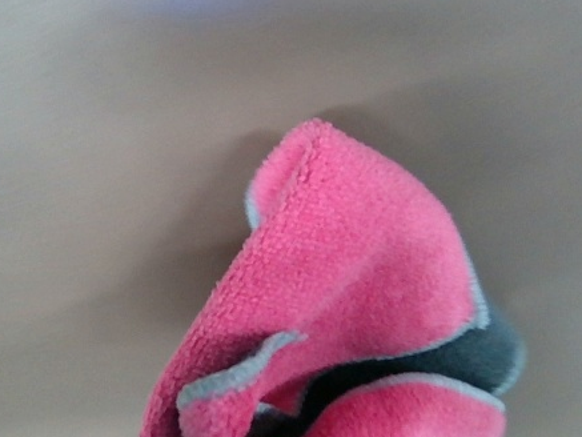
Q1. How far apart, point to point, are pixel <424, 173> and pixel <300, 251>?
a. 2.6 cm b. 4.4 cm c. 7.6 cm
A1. c

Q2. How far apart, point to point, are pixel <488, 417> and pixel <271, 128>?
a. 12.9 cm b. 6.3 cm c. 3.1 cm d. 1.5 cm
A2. a

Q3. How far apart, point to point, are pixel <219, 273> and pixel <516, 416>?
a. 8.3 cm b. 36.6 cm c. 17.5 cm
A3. c

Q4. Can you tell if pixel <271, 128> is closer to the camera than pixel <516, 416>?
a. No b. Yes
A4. b

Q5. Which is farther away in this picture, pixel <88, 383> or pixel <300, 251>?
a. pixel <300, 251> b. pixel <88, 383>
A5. b

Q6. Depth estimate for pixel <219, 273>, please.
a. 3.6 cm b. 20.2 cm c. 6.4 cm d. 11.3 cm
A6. b

